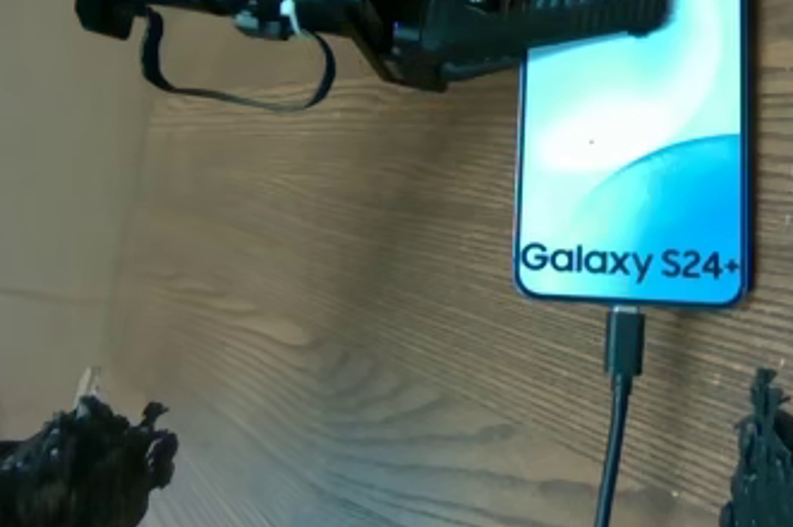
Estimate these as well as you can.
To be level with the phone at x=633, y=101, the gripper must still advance 17.8cm.
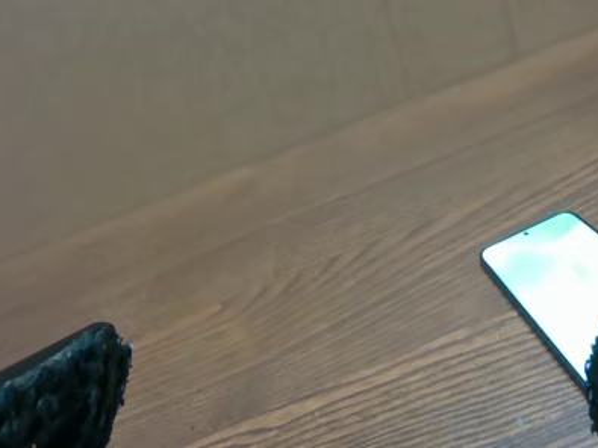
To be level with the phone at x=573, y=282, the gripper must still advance 17.0cm.
